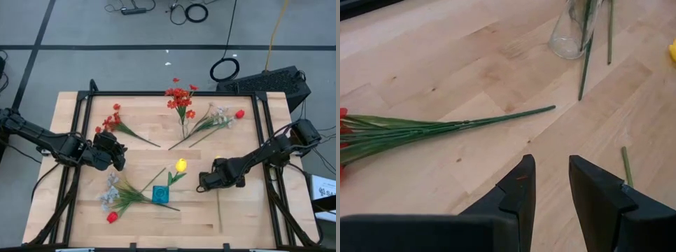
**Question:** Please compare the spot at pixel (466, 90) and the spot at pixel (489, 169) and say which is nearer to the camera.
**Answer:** It looks like the spot at pixel (489, 169) is nearer.

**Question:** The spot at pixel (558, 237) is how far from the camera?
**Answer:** Its depth is about 233 mm.

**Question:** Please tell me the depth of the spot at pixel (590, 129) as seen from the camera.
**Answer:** It's 299 mm away.

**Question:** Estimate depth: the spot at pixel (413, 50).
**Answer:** Close to 327 mm.

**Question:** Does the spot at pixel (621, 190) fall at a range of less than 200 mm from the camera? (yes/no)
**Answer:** yes

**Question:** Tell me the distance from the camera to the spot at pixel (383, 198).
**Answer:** Around 237 mm.

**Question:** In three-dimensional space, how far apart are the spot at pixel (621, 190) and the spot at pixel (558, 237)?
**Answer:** Somewhere around 196 mm.

